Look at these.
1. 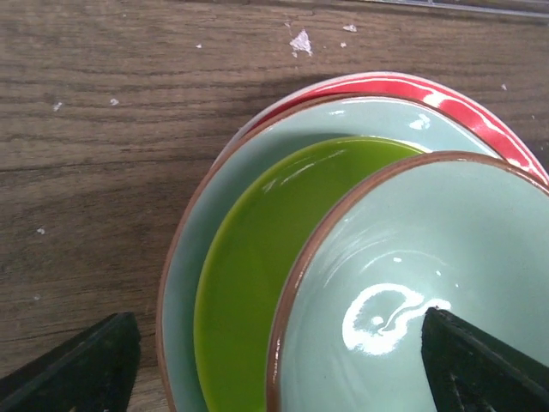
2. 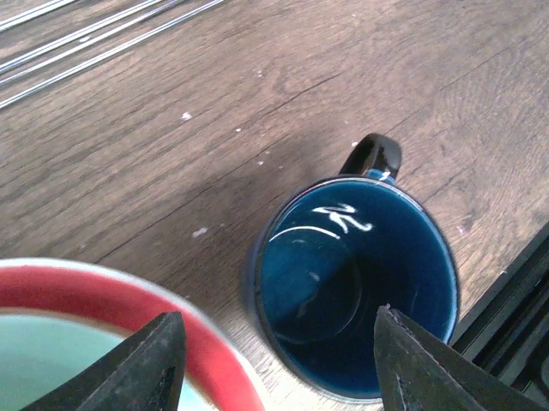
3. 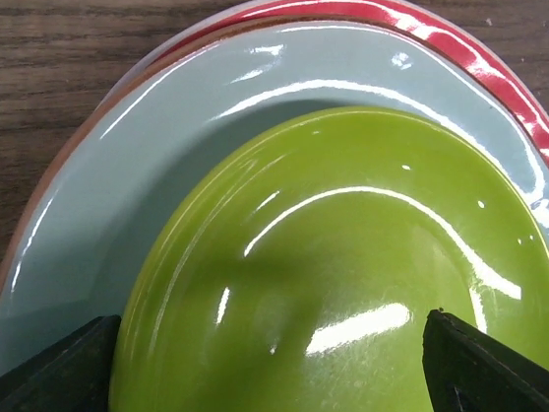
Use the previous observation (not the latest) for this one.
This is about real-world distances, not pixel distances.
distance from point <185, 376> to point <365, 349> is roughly 9.0 centimeters
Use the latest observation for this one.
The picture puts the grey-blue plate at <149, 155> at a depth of 9.7 centimeters.
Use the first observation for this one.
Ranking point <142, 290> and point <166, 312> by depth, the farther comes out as point <142, 290>.
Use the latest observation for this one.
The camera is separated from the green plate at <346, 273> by 12.8 centimeters.
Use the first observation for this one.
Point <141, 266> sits 16.2 centimeters from the camera.
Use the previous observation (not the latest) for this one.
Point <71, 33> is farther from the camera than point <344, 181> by 7.5 centimeters.
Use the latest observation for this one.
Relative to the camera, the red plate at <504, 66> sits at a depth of 15.3 centimeters.
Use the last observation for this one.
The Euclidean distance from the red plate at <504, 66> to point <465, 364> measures 12.9 centimeters.
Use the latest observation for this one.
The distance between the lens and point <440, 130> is 12.7 centimeters.
